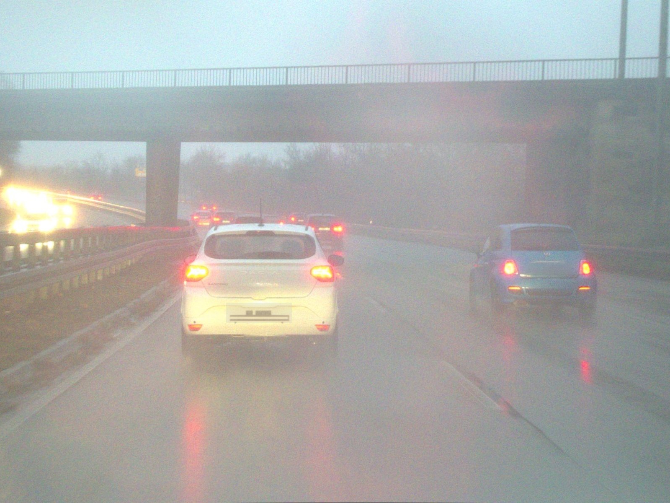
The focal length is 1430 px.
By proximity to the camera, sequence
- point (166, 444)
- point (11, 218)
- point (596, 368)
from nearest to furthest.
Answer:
point (11, 218) < point (166, 444) < point (596, 368)

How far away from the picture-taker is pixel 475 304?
69.8ft

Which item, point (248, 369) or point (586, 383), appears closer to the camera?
point (248, 369)

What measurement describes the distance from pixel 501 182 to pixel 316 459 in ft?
26.2

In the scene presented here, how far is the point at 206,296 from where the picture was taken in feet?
47.8

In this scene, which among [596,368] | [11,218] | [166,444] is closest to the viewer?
[11,218]

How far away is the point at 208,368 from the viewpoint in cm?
1452

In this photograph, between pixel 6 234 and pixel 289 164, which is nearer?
pixel 6 234

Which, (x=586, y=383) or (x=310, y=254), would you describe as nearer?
(x=310, y=254)

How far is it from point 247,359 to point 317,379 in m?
0.73

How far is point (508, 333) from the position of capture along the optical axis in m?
21.3

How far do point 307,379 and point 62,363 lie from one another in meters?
2.94

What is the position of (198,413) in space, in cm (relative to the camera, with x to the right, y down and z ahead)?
(-138, 163, 1450)

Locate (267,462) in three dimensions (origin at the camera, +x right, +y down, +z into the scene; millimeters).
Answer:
(-681, 2108, 14420)

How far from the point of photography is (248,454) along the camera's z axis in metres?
14.5

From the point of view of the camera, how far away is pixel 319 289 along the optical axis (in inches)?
573

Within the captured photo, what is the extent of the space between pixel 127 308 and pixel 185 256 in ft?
2.55

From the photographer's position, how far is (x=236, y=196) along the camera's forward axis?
14.6m

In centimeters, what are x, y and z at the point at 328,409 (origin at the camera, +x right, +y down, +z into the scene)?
(-7, 158, 1444)

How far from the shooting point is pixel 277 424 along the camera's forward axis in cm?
1447

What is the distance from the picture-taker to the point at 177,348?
14.5m

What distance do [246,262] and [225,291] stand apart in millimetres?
364

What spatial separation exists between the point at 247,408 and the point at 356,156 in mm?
2758
